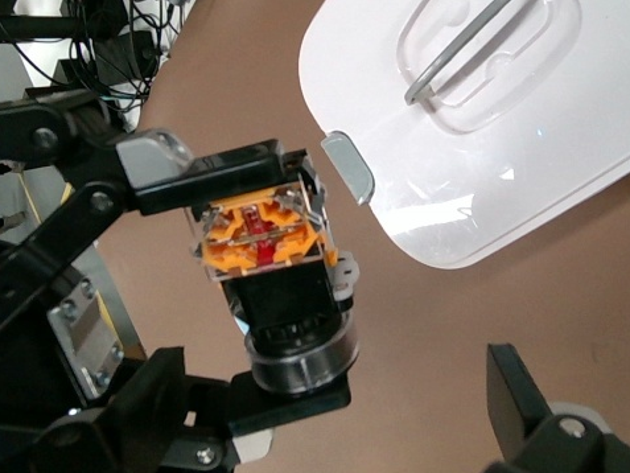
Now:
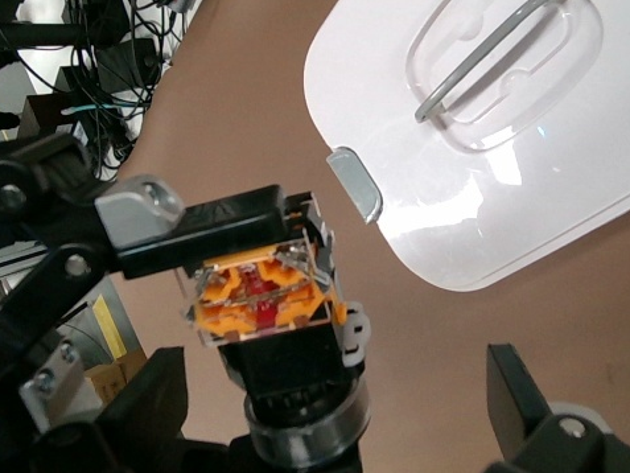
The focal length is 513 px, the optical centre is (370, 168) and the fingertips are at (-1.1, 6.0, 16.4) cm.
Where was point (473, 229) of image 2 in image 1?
[461, 207]
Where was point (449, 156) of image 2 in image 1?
[438, 138]
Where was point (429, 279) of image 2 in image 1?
[419, 257]
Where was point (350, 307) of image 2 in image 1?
[341, 255]
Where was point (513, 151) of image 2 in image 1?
[498, 131]
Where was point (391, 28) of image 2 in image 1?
[382, 15]
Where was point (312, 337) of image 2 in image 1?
[306, 273]
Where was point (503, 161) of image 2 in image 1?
[489, 142]
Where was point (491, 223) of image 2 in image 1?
[478, 201]
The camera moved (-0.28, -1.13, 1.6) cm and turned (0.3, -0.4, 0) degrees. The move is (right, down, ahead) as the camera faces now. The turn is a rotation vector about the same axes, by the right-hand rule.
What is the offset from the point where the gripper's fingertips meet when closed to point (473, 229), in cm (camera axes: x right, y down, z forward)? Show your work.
In image 1: (461, 207)
Lens distortion: small
With the camera's turn undone = (461, 207) rotated by (-0.3, 0.4, 0) degrees = (465, 210)
Shift in y = 210 - 229 = -19 px
Pixels from centre = 210 - 168 = 42 px
Depth = (focal length * move down - pixels from centre * move ahead) / shift = (513 * (-1.13) - 42 * 1.6) / (-19) = (-579.69 - 67.2) / (-19) = -646.89 / (-19) = 34.0 cm
Right of the camera = (x - centre x) * depth / focal length = (473 - 370) * 34.0 / 513 = 6.8 cm
Down from the camera = (y - centre y) * depth / focal length = (229 - 168) * 34.0 / 513 = 4.0 cm
From the fingertips = (right, down, depth) - fingertips = (6.8, 4.0, 34.0) - (-1.1, 6.0, 16.4) = (7.9, -2.0, 17.6) cm
Would the fingertips close on that exact spot? no
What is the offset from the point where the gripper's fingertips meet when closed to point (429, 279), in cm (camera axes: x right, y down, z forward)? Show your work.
In image 1: (419, 257)
Lens distortion: small
With the camera's turn undone = (419, 257) rotated by (-0.3, 0.4, 0) degrees = (423, 260)
Shift in y = 260 - 279 = -19 px
Pixels from centre = 260 - 168 = 92 px
Depth = (focal length * move down - pixels from centre * move ahead) / shift = (513 * (-1.13) - 92 * 1.6) / (-19) = (-579.69 - 147.2) / (-19) = -726.89 / (-19) = 38.3 cm
Right of the camera = (x - centre x) * depth / focal length = (429 - 370) * 38.3 / 513 = 4.4 cm
Down from the camera = (y - centre y) * depth / focal length = (279 - 168) * 38.3 / 513 = 8.3 cm
From the fingertips = (right, down, depth) - fingertips = (4.4, 8.3, 38.3) - (-1.1, 6.0, 16.4) = (5.5, 2.3, 21.9) cm
Would the fingertips close on that exact spot? no
